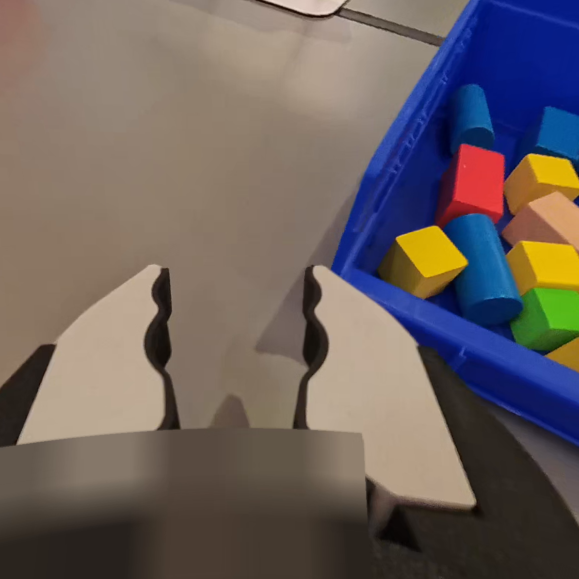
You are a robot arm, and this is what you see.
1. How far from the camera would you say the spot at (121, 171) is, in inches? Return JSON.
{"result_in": 10}
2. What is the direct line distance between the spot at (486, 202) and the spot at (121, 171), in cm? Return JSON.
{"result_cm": 24}
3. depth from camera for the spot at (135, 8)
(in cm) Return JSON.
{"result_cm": 40}
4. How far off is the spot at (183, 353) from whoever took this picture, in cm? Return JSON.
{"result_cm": 20}
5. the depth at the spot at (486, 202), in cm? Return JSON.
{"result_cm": 26}
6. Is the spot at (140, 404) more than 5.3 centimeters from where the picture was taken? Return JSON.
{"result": true}
